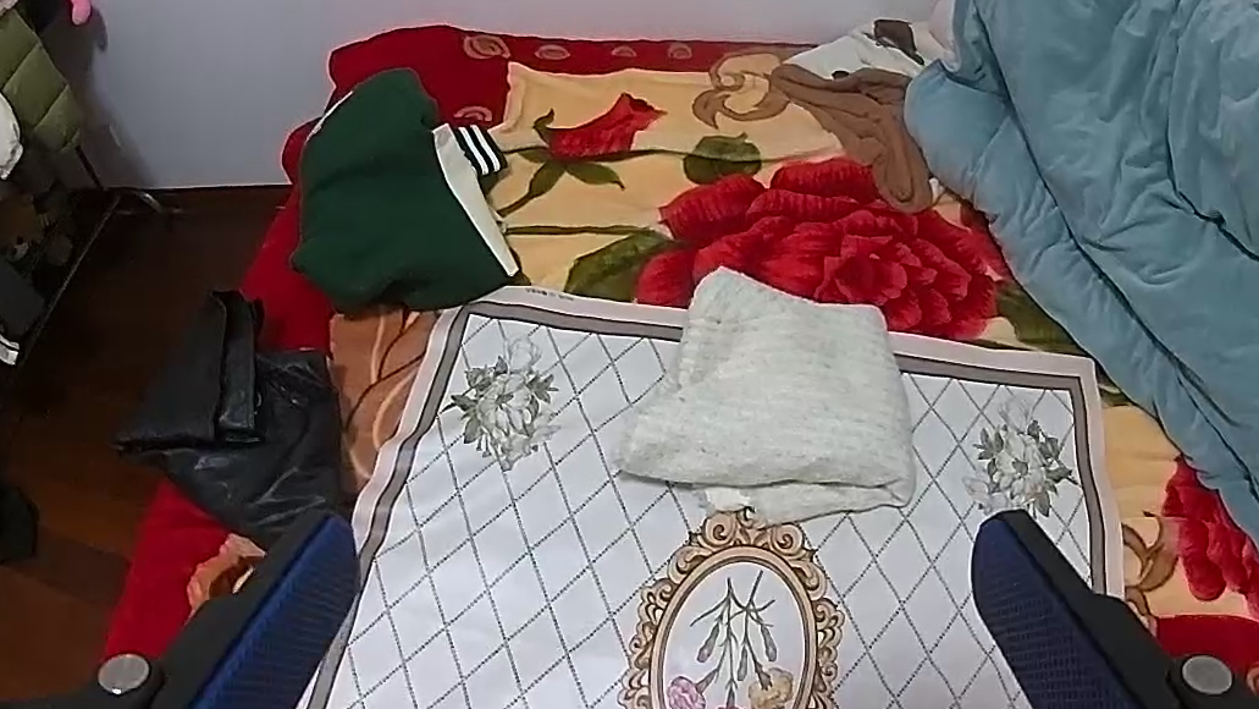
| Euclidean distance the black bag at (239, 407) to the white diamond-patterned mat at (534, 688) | 426 millimetres |
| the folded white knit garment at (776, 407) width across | 260 millimetres |
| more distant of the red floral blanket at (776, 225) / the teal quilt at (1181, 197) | the red floral blanket |
